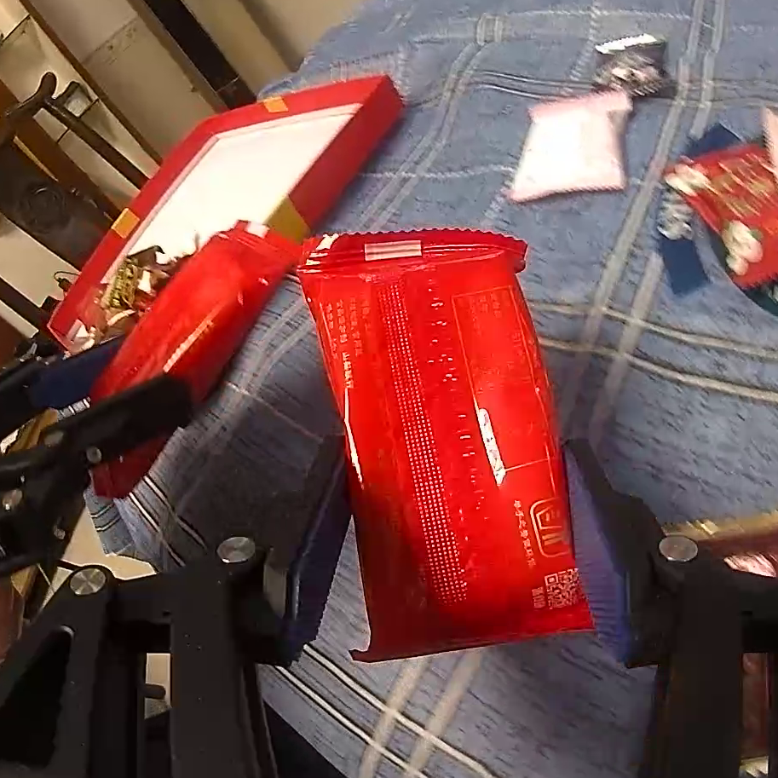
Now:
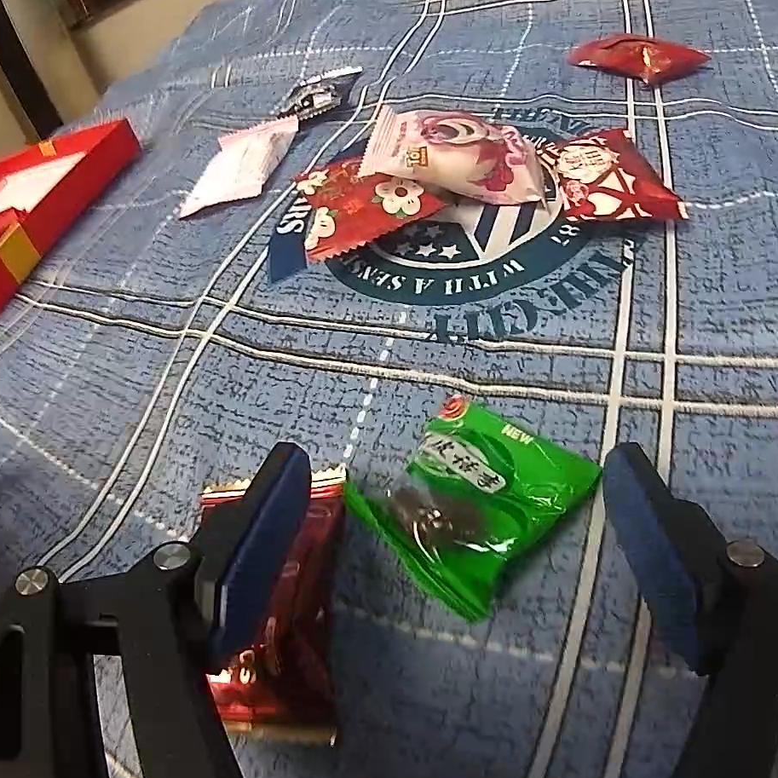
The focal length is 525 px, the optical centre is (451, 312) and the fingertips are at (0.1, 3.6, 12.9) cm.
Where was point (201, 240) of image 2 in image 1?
[556, 231]
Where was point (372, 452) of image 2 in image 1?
out of view
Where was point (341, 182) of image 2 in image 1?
[740, 192]
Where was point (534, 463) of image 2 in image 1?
out of view
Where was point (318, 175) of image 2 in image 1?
[693, 173]
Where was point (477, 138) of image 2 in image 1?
out of view
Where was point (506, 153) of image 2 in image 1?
out of view
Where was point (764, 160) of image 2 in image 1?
out of view
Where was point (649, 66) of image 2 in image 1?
out of view
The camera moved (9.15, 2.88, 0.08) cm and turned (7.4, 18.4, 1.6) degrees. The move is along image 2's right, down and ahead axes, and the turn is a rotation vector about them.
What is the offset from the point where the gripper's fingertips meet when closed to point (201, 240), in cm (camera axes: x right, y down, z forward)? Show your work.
In image 1: (556, 231)
Lens distortion: too large to triangulate
Estimated depth ≈ 23.2 cm
Right of the camera ≈ -12.1 cm
Down from the camera ≈ -3.5 cm
Offset = (right, down, depth) - fingertips = (-12.1, -3.5, 23.2) - (0.1, 3.6, 12.9) = (-12.2, -7.1, 10.3) cm
If I closed now, would that point be between the fingertips? no
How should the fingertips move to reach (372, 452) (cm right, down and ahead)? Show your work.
In image 1: out of view, so can't triangulate
Estimated depth ≈ 14.0 cm
Right of the camera ≈ -2.2 cm
Down from the camera ≈ 3.9 cm
Offset = (right, down, depth) - fingertips = (-2.2, 3.9, 14.0) - (0.1, 3.6, 12.9) = (-2.3, 0.3, 1.1) cm
If I closed now, would that point be between the fingertips? maybe
